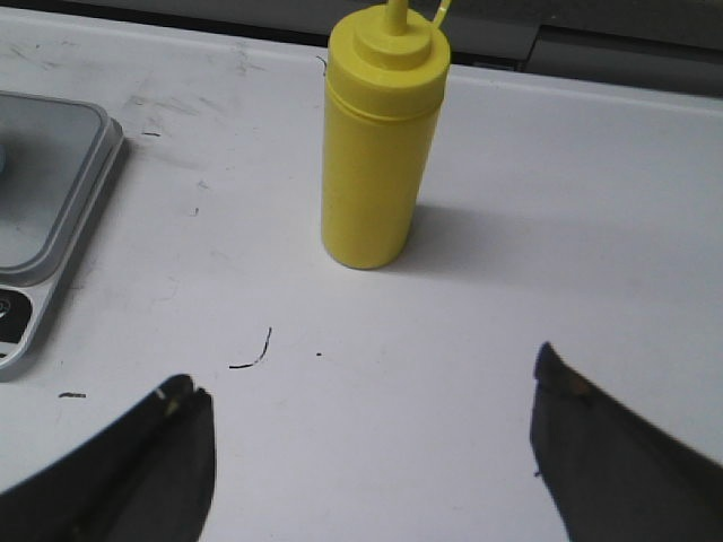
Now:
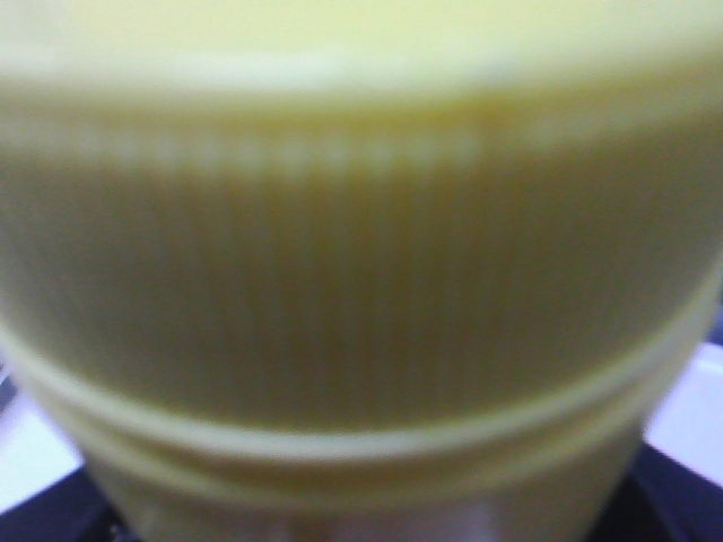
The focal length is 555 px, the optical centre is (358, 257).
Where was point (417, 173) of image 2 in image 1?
out of view
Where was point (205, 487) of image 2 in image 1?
on the gripper
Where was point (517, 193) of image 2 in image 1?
out of view
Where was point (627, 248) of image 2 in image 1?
out of view
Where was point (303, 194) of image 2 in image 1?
out of view
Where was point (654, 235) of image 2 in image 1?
out of view
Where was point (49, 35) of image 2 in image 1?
out of view
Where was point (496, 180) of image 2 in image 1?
out of view
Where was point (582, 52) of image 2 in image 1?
out of view
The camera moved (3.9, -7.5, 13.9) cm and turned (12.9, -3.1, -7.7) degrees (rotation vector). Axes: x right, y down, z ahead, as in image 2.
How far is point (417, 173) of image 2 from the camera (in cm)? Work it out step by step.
Same point in image 1: out of view, so can't triangulate
Depth by eye ≈ 19.5 cm
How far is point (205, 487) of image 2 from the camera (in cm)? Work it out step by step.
Same point in image 1: it moves with the camera, so can't triangulate
Depth by eye ≈ 7.7 cm
